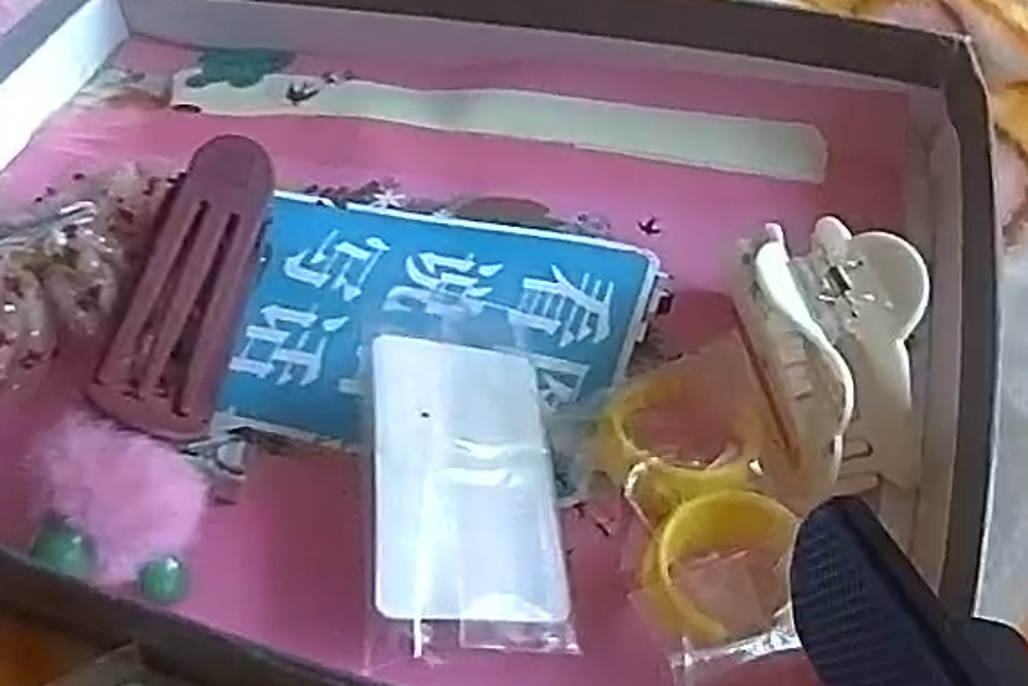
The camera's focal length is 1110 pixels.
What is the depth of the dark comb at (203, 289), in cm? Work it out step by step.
Actual size: about 2.8 cm
Endpoints: (141, 270), (245, 302)
Size in the image = sqrt((245 - 141)^2 + (302 - 270)^2) = 109 px
Depth = focal length * actual size / size in the image = 1110 * 2.8 / 109 = 28.5 cm
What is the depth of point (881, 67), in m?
0.304
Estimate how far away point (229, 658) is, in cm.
18.8
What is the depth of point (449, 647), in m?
0.214
